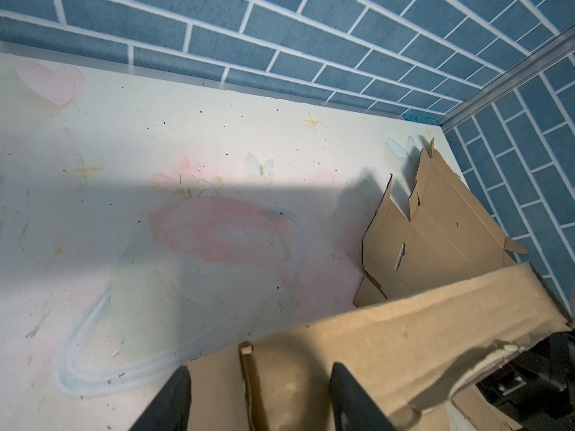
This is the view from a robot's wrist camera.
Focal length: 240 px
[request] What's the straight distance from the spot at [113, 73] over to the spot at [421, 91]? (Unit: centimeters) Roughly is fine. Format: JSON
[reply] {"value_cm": 59}
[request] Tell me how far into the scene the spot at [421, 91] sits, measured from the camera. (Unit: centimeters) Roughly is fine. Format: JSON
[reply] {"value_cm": 59}
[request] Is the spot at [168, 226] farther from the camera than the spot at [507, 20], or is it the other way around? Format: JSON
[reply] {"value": "spot at [507, 20]"}
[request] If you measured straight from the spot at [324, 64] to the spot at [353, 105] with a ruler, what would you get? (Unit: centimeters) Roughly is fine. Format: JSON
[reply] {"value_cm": 15}
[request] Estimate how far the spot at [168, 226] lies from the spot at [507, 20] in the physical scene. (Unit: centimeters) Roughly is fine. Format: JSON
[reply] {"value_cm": 63}
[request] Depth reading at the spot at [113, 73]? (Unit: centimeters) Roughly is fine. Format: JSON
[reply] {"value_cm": 26}
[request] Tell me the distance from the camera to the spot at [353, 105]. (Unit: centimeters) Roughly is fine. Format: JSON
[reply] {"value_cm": 55}
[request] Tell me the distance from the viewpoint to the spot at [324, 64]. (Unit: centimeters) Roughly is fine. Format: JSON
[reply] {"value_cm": 42}
